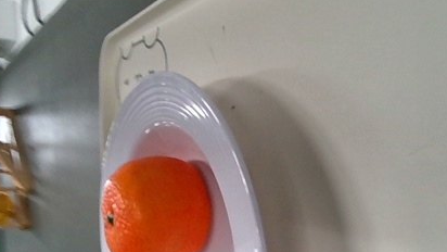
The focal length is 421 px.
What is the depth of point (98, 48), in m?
0.46
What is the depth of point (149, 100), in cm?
26.0
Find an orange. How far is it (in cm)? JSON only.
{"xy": [156, 211], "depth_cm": 23.5}
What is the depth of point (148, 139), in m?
0.28
